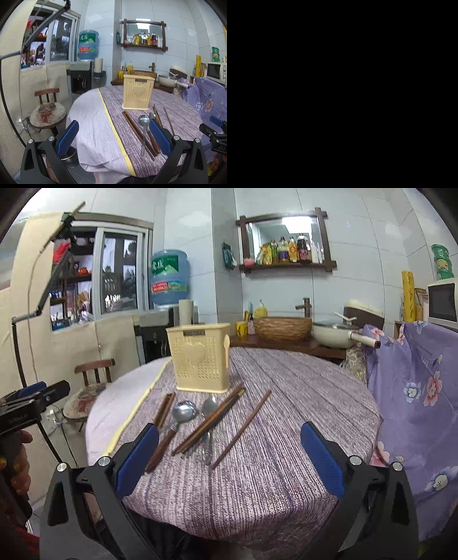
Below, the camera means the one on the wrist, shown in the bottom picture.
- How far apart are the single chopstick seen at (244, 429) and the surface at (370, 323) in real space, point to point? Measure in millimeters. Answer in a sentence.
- That's roughly 1031mm.
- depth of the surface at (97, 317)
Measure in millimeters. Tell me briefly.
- Close to 845mm.
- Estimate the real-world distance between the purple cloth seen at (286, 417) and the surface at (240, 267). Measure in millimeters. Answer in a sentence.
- They're about 1351mm apart.
